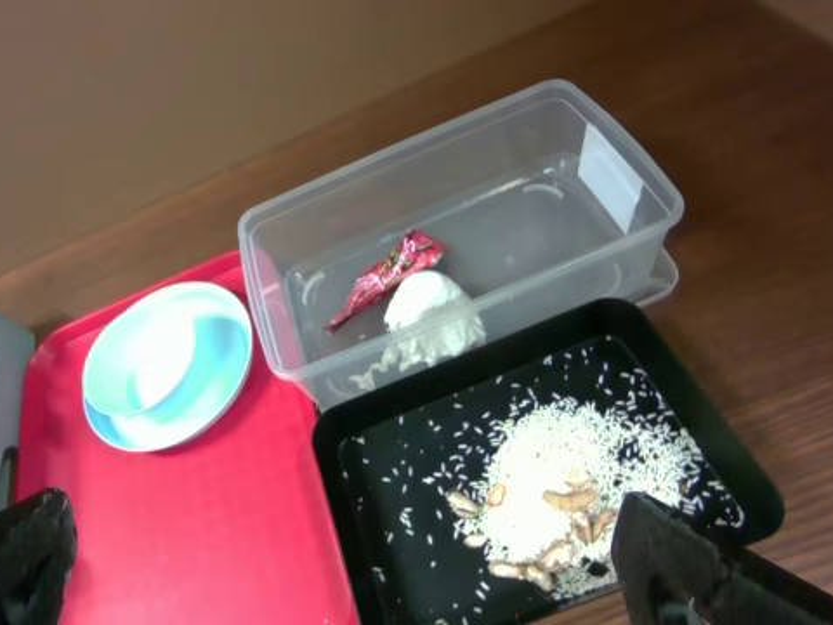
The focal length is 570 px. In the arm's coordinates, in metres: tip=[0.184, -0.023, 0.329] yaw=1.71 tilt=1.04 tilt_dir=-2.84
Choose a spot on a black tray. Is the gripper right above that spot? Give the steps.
Black tray: pixel (415, 578)
Where the gripper would land: below the picture
Gap right in the picture ≈ -0.043 m
Gap up in the picture ≈ 0.038 m
Picture right, in the arm's axes = (cos(yaw), sin(yaw)) = (cos(1.71), sin(1.71)) = (-0.139, 0.990)
Picture up, in the arm's axes = (-sin(yaw), cos(yaw)) = (-0.990, -0.139)
Move = gap right · picture right + gap up · picture up = -0.043 · (-0.139, 0.990) + 0.038 · (-0.990, -0.139) = (-0.032, -0.048) m
New position = tip + move = (0.184, -0.023) + (-0.032, -0.048) = (0.152, -0.071) m
Distance to move = √((-0.032)² + (-0.048)²) = 0.058 m
Lined up (within 0.02 m)? 0.058 ≥ 0.02, so no
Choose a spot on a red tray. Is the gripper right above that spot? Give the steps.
Red tray: pixel (207, 539)
Where the gripper would land: below the picture
Gap right in the picture ≈ -0.213 m
Gap up in the picture ≈ 0.074 m
Picture right, in the arm's axes = (cos(yaw), sin(yaw)) = (cos(1.71), sin(1.71)) = (-0.139, 0.990)
Picture up, in the arm's axes = (-sin(yaw), cos(yaw)) = (-0.990, -0.139)
Move = gap right · picture right + gap up · picture up = -0.213 · (-0.139, 0.990) + 0.074 · (-0.990, -0.139) = (-0.044, -0.221) m
New position = tip + move = (0.184, -0.023) + (-0.044, -0.221) = (0.140, -0.244) m
Distance to move = √((-0.044)² + (-0.221)²) = 0.225 m
Lined up (within 0.02 m)? 0.225 ≥ 0.02, so no
